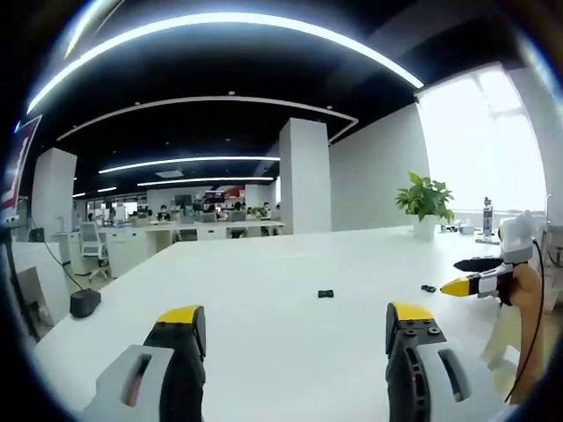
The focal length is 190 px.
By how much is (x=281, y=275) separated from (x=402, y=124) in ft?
9.674

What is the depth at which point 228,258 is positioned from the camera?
0.576m

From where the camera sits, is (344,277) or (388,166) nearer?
(344,277)

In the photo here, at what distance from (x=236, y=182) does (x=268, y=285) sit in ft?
18.246

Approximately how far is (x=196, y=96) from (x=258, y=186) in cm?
341.5

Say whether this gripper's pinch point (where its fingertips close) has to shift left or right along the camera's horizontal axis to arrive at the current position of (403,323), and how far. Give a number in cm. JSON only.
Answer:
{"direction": "right", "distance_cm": 6.2}

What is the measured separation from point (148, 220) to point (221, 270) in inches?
98.38

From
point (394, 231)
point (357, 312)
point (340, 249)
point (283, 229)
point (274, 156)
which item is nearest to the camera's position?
point (357, 312)

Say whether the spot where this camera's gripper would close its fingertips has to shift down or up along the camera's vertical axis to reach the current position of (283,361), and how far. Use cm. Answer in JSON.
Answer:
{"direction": "down", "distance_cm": 9.7}

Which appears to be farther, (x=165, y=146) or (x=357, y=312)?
(x=165, y=146)

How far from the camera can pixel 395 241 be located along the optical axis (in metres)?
0.774

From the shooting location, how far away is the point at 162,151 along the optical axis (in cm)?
401.5

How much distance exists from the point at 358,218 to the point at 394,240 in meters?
2.700

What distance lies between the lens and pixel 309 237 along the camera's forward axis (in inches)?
38.73

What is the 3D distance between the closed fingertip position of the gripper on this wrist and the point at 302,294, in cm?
22.2

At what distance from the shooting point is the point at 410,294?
266 mm

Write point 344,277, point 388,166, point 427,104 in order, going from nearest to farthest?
point 344,277 → point 427,104 → point 388,166

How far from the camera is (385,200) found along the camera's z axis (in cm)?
270.0

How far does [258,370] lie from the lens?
0.137 meters

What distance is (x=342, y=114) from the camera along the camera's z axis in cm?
294.9

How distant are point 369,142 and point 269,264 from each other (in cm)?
324.5

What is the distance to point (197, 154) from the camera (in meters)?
4.484

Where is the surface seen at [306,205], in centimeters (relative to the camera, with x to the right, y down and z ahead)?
(33.3, -28.0, 348.3)

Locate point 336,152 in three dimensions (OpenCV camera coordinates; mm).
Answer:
(1105, -1571, 4024)

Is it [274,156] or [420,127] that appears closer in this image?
[420,127]

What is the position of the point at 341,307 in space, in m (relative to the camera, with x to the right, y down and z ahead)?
(0.084, 0.137, 0.263)

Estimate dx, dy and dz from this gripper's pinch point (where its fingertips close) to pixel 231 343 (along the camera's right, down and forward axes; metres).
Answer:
(-0.064, 0.094, 0.052)
